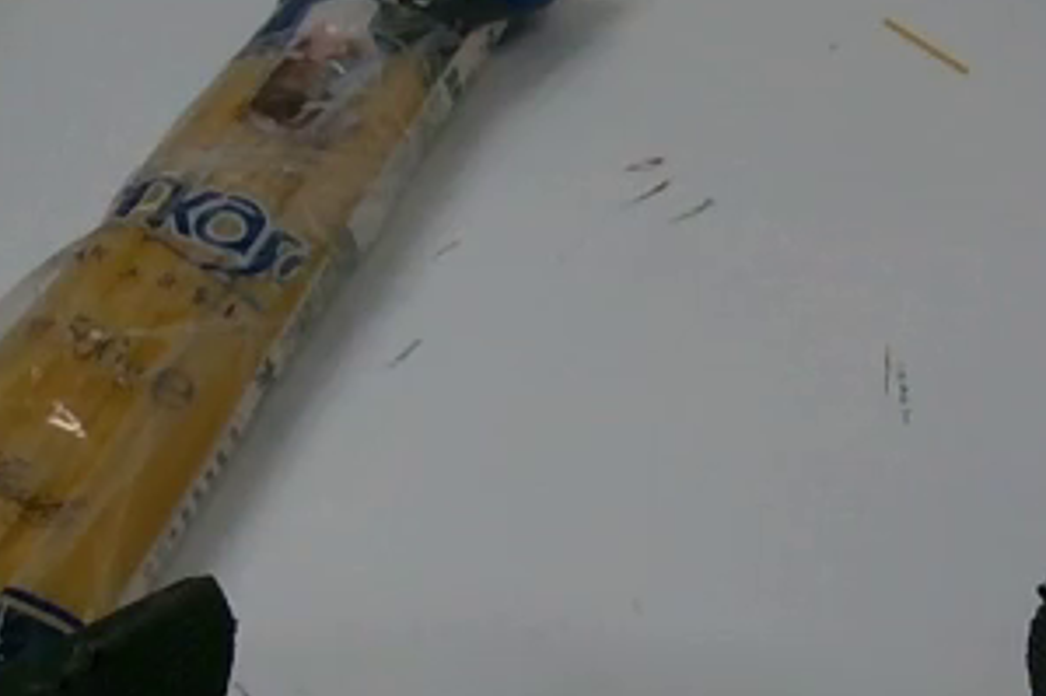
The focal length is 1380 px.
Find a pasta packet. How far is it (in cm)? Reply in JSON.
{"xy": [22, 501], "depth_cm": 26.9}
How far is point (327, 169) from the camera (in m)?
0.33
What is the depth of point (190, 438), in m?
0.29
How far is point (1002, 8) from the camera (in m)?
0.41
